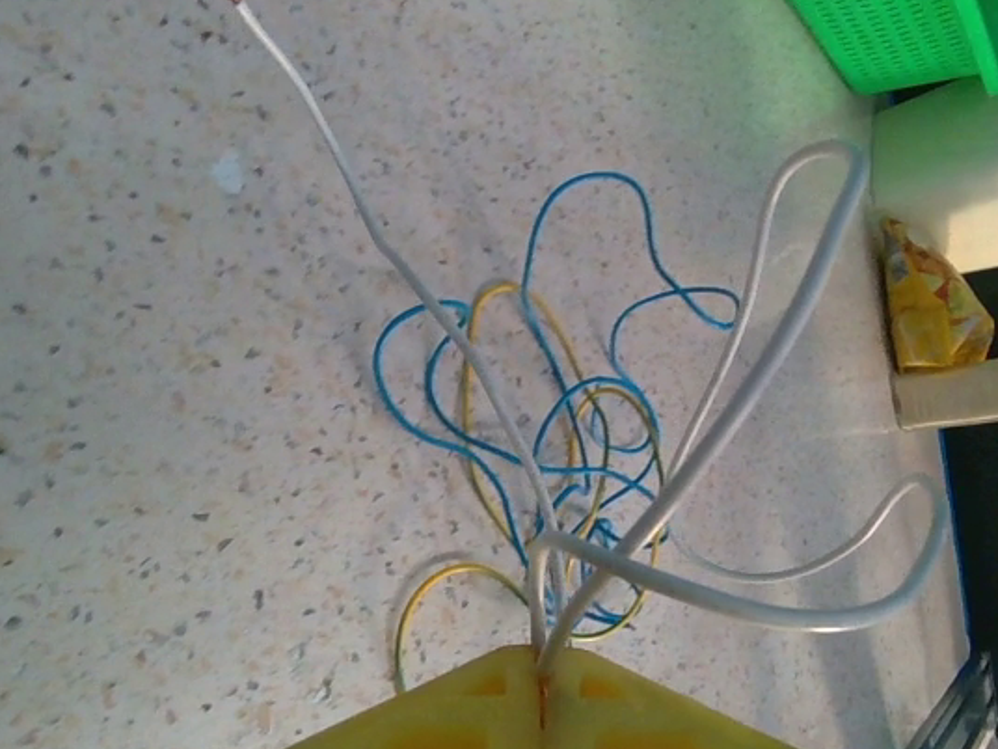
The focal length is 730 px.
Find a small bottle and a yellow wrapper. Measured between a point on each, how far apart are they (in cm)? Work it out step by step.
Small bottle: at (993, 390), depth ≈ 49.9 cm
Yellow wrapper: at (939, 323), depth ≈ 50.7 cm
Difference across the image ≈ 5.8 cm
Depth difference = 50.7 - 49.9 = 0.8 cm
Total distance = √(difference across the image² + depth difference²) = √(5.8² + 0.8²) = 5.9 cm
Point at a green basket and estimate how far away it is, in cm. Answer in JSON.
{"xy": [894, 34], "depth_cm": 47.5}
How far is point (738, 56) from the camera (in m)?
0.398
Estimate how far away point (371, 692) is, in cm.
17.4
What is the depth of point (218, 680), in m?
0.147
